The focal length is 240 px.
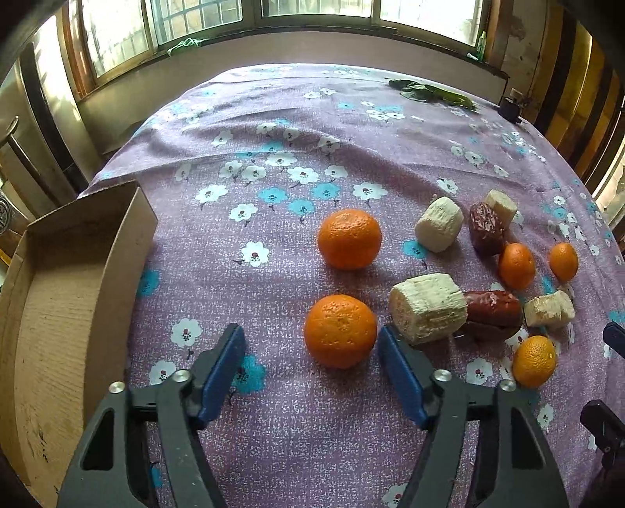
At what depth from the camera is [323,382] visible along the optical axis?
0.109 meters

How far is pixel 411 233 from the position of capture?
0.532ft

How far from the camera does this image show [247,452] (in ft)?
0.285

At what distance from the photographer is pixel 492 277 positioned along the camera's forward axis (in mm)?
138

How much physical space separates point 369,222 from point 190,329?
0.119 m

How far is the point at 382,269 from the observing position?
0.471ft

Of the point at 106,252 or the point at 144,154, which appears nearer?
the point at 106,252

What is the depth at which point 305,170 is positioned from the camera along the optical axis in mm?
198

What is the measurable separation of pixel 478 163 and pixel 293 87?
0.317 m

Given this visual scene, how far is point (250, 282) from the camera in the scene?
0.456 ft

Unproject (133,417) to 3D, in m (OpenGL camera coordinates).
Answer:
(-0.060, -0.052, -0.051)

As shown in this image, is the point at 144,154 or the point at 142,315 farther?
the point at 144,154

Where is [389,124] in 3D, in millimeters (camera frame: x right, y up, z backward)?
(96, 174, -253)

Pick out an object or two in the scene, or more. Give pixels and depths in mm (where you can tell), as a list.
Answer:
- sugarcane chunk [427,308]: 99 mm
- open cardboard box [58,297]
- purple flowered cloth [273,129]: 218 mm

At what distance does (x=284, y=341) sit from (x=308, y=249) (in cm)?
6.1

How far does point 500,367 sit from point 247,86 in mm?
535

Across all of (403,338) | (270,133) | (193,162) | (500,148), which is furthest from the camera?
(500,148)

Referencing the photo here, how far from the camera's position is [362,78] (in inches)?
15.21
